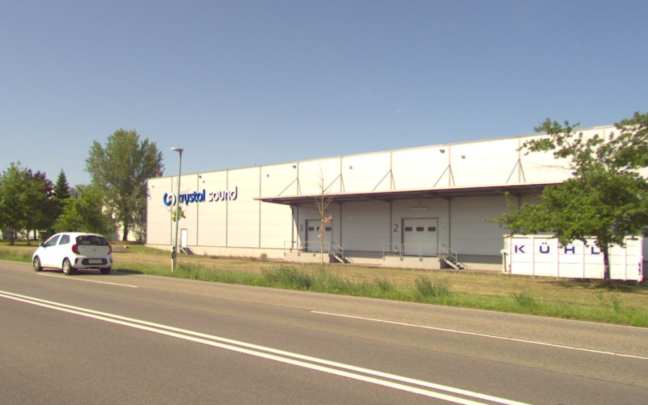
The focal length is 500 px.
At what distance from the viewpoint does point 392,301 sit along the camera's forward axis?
1195 centimetres

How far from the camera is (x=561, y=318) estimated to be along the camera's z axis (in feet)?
32.2

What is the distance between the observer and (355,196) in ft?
126

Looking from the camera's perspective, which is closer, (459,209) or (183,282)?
(183,282)

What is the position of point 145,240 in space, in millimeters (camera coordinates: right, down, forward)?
(-28513, 5852, 76646)

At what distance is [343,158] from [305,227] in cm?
739

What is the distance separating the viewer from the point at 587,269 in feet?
95.5

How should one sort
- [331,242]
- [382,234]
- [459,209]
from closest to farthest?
[459,209] → [382,234] → [331,242]

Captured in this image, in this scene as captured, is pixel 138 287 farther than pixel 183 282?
No

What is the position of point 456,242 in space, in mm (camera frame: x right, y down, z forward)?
(9935, 2940, 38789)

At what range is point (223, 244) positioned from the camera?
53.8 meters

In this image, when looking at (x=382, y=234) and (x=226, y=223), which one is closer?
(x=382, y=234)

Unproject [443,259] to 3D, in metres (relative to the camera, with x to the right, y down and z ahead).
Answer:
(8.88, 4.21, 38.42)

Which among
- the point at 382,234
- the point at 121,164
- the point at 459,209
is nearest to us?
the point at 459,209

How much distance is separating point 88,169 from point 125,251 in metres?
64.2

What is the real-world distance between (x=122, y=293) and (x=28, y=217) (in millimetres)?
44252

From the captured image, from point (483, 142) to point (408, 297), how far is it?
93.8 feet

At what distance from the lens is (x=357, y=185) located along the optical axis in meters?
44.3

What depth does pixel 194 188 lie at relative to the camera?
5730 centimetres

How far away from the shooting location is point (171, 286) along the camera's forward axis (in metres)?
13.9

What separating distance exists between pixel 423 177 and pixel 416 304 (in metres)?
29.9

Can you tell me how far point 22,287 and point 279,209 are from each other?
37.3m

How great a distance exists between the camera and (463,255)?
38.5 m
